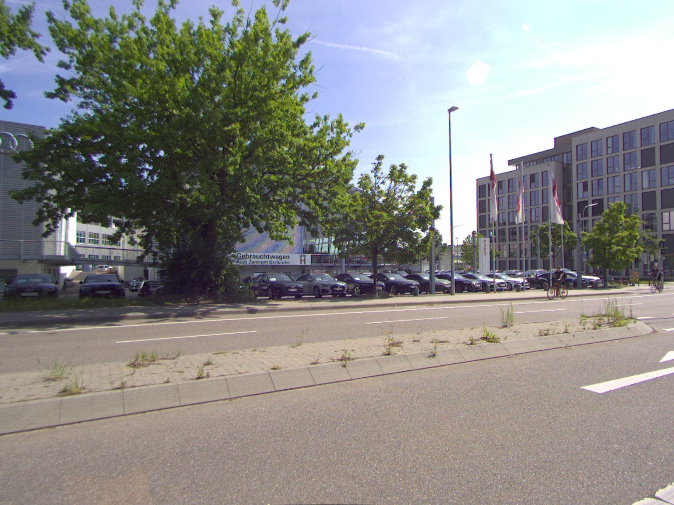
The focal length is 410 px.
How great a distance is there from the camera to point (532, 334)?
7.19 meters

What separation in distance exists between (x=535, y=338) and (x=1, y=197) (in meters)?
34.8

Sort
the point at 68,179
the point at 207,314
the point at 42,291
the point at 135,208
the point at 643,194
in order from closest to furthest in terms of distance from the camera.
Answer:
the point at 207,314 < the point at 68,179 < the point at 42,291 < the point at 135,208 < the point at 643,194

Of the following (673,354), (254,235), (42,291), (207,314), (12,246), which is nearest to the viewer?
(673,354)

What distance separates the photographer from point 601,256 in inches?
1357

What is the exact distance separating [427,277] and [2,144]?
3054cm

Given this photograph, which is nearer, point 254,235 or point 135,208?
point 135,208

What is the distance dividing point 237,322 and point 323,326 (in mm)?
2460

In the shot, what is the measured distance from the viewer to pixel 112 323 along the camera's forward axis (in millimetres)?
10353

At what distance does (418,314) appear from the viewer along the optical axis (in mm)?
12071

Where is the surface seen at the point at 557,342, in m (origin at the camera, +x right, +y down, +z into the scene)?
(3.86, 1.52, 7.27)

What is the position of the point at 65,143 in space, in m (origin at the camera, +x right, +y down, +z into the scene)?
(-9.88, -3.82, 15.02)

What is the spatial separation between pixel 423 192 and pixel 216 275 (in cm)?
1093

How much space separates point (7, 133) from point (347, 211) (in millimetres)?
26654

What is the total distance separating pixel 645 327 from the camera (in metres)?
9.10

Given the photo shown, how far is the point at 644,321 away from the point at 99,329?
12.8m

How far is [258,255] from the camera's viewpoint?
121ft

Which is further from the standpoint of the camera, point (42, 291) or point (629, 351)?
point (42, 291)

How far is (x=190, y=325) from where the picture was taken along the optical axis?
386 inches

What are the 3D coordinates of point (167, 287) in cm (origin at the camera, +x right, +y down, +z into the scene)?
(-755, 150, 1834)

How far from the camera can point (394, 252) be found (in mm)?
21380

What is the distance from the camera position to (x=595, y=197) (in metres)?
77.1
